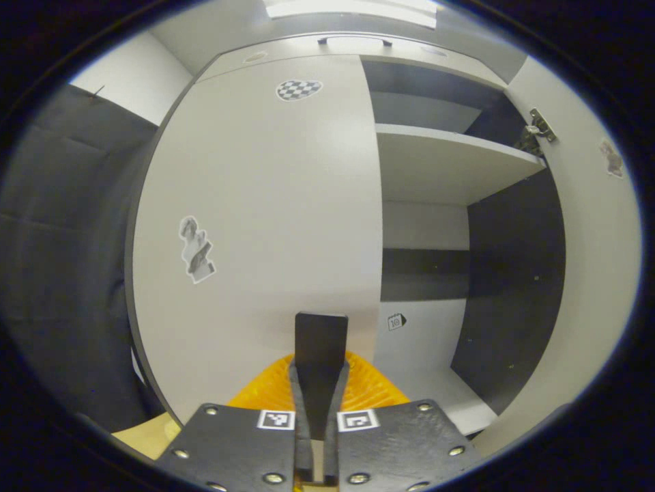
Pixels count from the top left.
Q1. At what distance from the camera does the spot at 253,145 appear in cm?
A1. 17.5

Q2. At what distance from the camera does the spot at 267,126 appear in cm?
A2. 17.6

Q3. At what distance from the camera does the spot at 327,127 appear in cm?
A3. 17.0

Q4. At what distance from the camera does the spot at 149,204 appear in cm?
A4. 18.4

